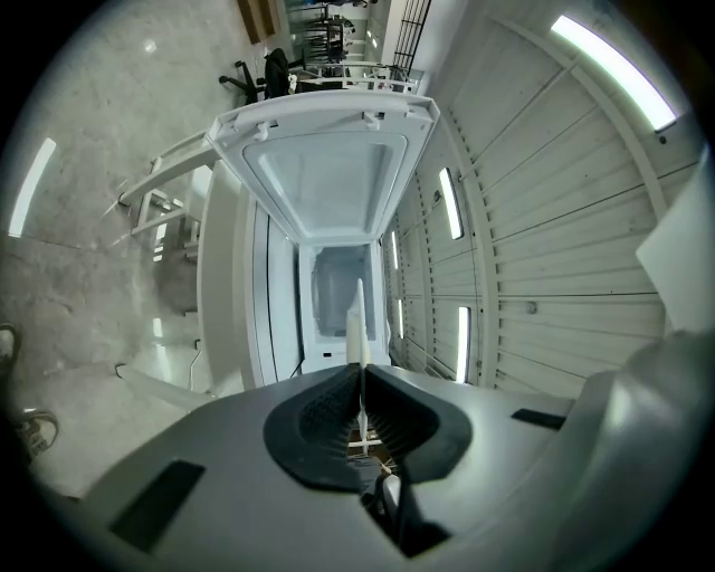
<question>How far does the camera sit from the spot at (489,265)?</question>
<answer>1.87 meters</answer>
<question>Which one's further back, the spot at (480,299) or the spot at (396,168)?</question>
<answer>the spot at (480,299)</answer>
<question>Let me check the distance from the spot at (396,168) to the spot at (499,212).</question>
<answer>2.40 meters</answer>
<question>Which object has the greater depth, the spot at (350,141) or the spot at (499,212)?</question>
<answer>the spot at (499,212)</answer>
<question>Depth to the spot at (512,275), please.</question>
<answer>1.60 meters</answer>
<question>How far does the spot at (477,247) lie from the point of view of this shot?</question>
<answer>1.99 meters</answer>
